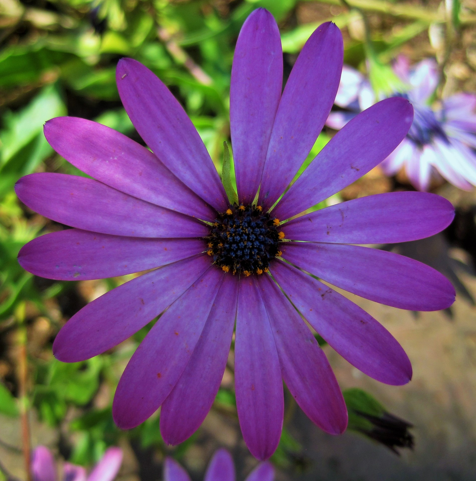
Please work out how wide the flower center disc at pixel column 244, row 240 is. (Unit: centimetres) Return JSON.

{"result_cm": 1.2}

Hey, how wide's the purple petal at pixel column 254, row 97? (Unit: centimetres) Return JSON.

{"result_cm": 0.7}

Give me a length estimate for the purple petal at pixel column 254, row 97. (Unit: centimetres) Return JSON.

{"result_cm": 3.0}

